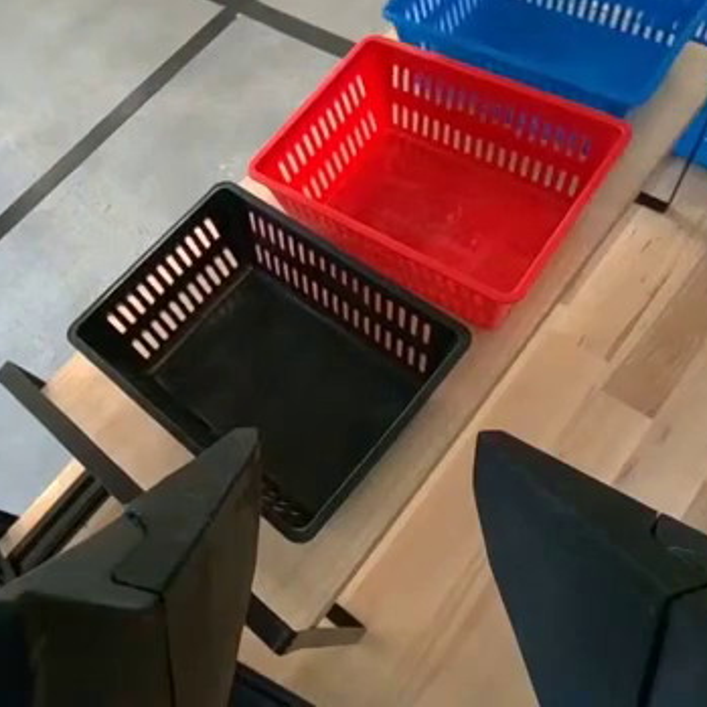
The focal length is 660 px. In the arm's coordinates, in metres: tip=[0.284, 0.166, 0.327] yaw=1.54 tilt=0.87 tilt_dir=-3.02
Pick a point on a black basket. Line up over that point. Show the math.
Black basket: pixel (250, 333)
Spot straight below the gripper: (442, 643)
Gap right in the image: about -0.086 m
Gap up in the image: about 0.144 m
Image right, in the arm's axes = (cos(yaw), sin(yaw)) = (cos(1.54), sin(1.54)) = (0.031, 1.000)
Image up, in the arm's axes = (-sin(yaw), cos(yaw)) = (-1.000, 0.031)
Move = gap right * image right + gap up * image up = -0.086 * (0.031, 1.000) + 0.144 * (-1.000, 0.031) = (-0.147, -0.082) m
Target = tip + move = (0.284, 0.166) + (-0.147, -0.082) = (0.137, 0.084) m
Distance to move = sqrt((-0.147)^2 + (-0.082)^2) = 0.168 m
Lined up before the move (within 0.02 m)? 0.168 >= 0.02, so no
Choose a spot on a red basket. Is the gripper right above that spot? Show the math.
Red basket: pixel (434, 163)
Spot straight below the gripper: (442, 643)
Gap right in the image: about 0.022 m
Gap up in the image: about 0.241 m
Image right, in the arm's axes = (cos(yaw), sin(yaw)) = (cos(1.54), sin(1.54)) = (0.031, 1.000)
Image up, in the arm's axes = (-sin(yaw), cos(yaw)) = (-1.000, 0.031)
Move = gap right * image right + gap up * image up = 0.022 * (0.031, 1.000) + 0.241 * (-1.000, 0.031) = (-0.240, 0.029) m
Target = tip + move = (0.284, 0.166) + (-0.240, 0.029) = (0.044, 0.195) m
Distance to move = sqrt((-0.240)^2 + 0.029^2) = 0.242 m
Lined up (within 0.02 m)? 0.242 >= 0.02, so no
